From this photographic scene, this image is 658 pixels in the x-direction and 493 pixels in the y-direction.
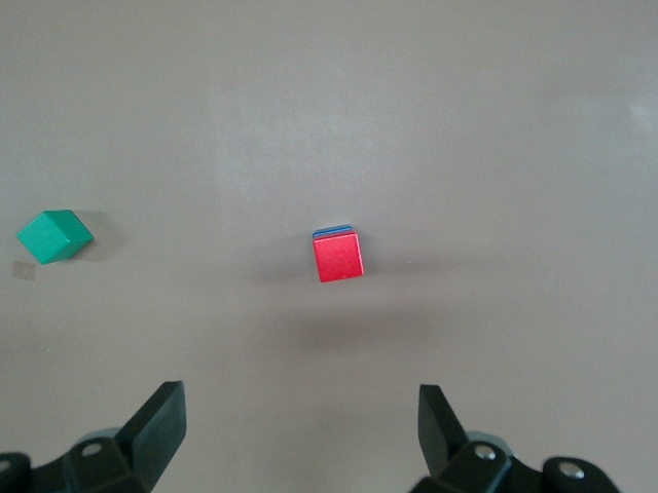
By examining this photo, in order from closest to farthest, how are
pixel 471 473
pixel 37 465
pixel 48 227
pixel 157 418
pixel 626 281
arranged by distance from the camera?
1. pixel 471 473
2. pixel 157 418
3. pixel 48 227
4. pixel 626 281
5. pixel 37 465

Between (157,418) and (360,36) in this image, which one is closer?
(157,418)

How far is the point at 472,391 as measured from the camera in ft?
1.84

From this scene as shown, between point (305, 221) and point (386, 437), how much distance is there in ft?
1.08

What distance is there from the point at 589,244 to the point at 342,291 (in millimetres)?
340

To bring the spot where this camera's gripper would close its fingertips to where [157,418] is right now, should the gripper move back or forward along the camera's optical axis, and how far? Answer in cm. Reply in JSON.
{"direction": "back", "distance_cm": 3.8}

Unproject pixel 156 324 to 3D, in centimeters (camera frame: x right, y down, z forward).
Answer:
(-24.3, 10.6, 55.0)

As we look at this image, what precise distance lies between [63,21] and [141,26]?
0.10 m

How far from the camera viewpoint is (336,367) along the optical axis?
0.56 meters

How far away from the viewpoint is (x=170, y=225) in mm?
533

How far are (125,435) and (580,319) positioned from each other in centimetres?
59.3

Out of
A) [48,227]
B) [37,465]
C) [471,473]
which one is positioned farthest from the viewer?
[37,465]

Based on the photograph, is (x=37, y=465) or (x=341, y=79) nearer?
(x=341, y=79)

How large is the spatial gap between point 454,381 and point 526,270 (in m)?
0.18

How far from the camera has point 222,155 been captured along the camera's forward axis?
522 mm

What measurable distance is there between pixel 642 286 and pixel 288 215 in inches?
19.41

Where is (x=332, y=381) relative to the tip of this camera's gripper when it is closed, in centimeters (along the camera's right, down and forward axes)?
(1.2, 12.8, 39.5)

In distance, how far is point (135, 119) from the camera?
1.694ft

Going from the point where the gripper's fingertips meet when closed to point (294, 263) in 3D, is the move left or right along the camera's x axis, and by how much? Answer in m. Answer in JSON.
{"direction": "left", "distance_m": 0.039}

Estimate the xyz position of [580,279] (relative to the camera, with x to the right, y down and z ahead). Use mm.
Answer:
(340, 43, 540)

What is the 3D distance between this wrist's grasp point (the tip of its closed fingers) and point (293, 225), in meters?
0.38

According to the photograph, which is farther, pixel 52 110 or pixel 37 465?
pixel 37 465

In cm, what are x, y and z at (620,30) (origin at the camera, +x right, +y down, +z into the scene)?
(36.6, -27.7, 50.1)

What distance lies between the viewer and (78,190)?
20.79 inches

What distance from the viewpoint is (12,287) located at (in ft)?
1.79

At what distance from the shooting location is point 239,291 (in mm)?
544

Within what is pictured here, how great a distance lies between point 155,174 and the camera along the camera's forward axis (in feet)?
1.72
